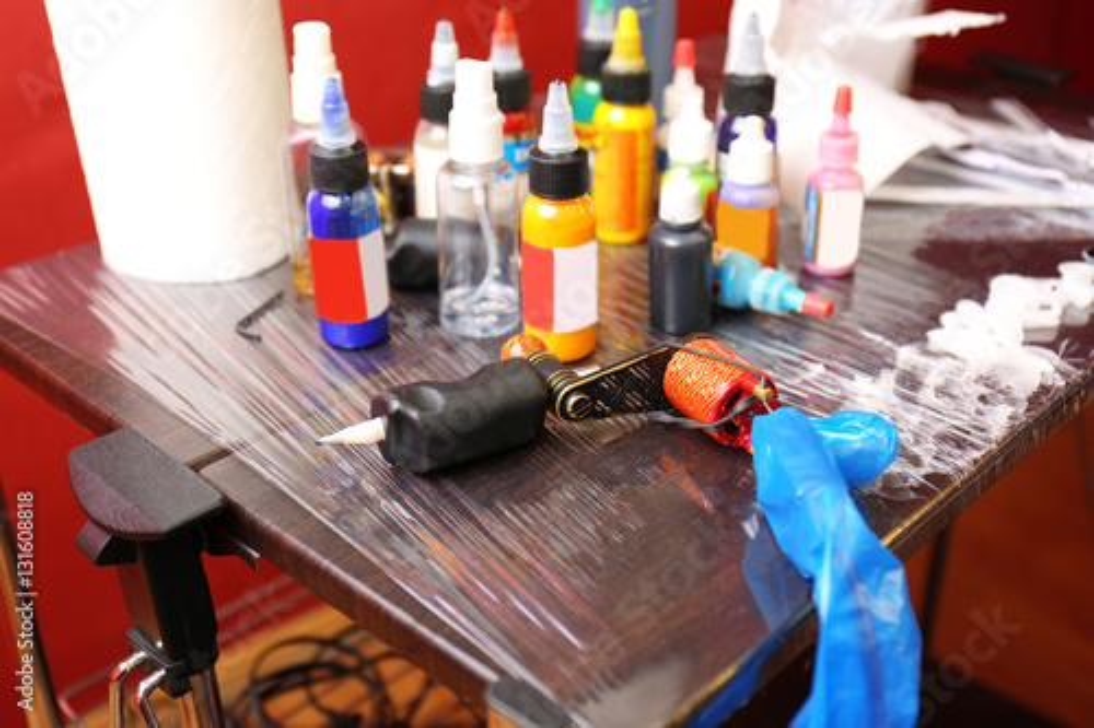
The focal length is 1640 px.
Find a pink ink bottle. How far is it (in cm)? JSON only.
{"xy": [834, 197], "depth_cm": 77.2}
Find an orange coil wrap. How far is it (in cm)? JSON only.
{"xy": [718, 392], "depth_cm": 64.0}
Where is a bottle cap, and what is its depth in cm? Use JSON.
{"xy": [559, 151], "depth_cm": 67.4}
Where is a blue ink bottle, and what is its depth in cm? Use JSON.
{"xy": [344, 232], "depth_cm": 69.8}
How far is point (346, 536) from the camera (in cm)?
60.1
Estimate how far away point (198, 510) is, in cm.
60.7
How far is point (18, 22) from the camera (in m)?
0.889
